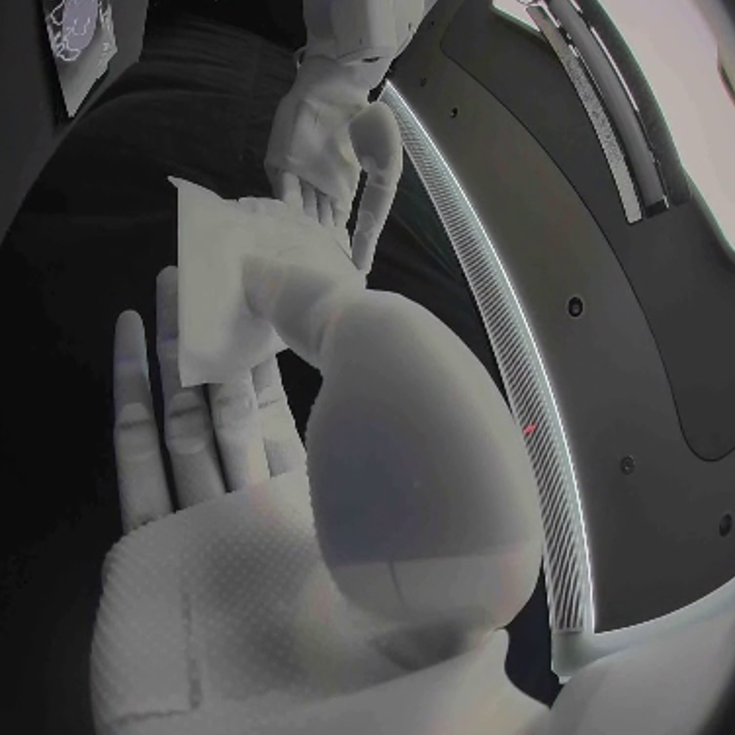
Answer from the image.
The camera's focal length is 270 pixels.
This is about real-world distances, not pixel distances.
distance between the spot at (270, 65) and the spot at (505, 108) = 5.2 feet.
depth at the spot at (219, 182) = 2.3 feet.
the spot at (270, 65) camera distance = 4.0 feet.
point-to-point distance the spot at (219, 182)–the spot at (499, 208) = 5.2 feet.
